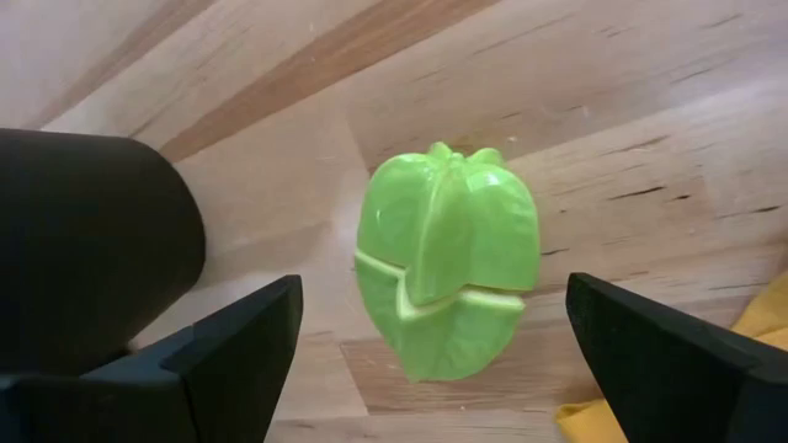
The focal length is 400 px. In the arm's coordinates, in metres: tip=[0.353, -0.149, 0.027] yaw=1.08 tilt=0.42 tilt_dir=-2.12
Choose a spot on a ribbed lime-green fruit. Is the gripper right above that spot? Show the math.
Ribbed lime-green fruit: at (448, 277)
Where the gripper would land: (439, 290)
Offset right in the image ≈ 0.003 m
Offset up in the image ≈ 0.006 m
Image right, in the arm's axes = (cos(yaw), sin(yaw)) = (cos(1.08), sin(1.08)) = (0.471, 0.882)
Image up, in the arm's axes = (-sin(yaw), cos(yaw)) = (-0.882, 0.471)
Move = offset right · image right + offset up · image up = 0.003 · (0.471, 0.882) + 0.006 · (-0.882, 0.471) = (-0.004, 0.005) m
New position = tip + move = (0.353, -0.149) + (-0.004, 0.005) = (0.349, -0.144) m
Distance to move = √((-0.004)² + 0.005²) = 0.006 m
Lined up (within 0.02 m)? 0.006 < 0.02, so yes
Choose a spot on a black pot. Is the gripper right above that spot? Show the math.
Black pot: at (86, 233)
Where the gripper would land: (439, 290)
Offset right in the image ≈ -0.112 m
Offset up in the image ≈ 0.007 m
Image right, in the arm's axes = (cos(yaw), sin(yaw)) = (cos(1.08), sin(1.08)) = (0.471, 0.882)
Image up, in the arm's axes = (-sin(yaw), cos(yaw)) = (-0.882, 0.471)
Move = offset right · image right + offset up · image up = -0.112 · (0.471, 0.882) + 0.007 · (-0.882, 0.471) = (-0.059, -0.095) m
New position = tip + move = (0.353, -0.149) + (-0.059, -0.095) = (0.294, -0.244) m
Distance to move = √((-0.059)² + (-0.095)²) = 0.112 m
Lined up (within 0.02 m)? 0.112 ≥ 0.02, so no
